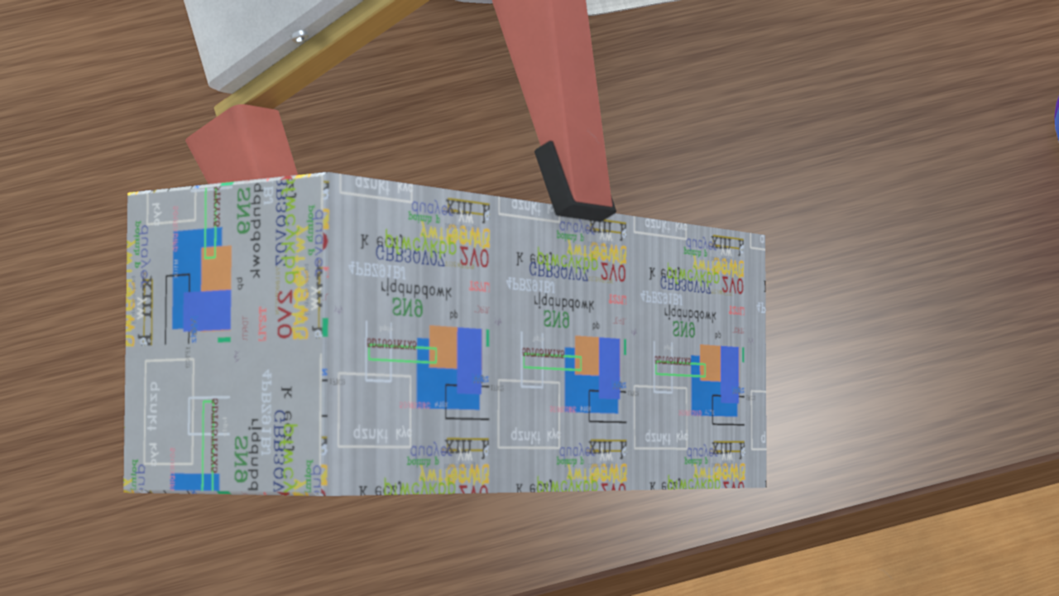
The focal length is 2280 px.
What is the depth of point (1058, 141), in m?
0.96
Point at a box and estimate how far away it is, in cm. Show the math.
Pixel: (433, 344)
Endpoints: (445, 189), (445, 492)
Apparent size = 492 - 189 = 303 px
Actual size ≈ 7.5 cm
Distance from the camera = focal length · actual size / apparent size = 2280 · 7.5 / 303 = 56.4 cm
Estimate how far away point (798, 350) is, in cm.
92.1
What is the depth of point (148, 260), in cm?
56.9
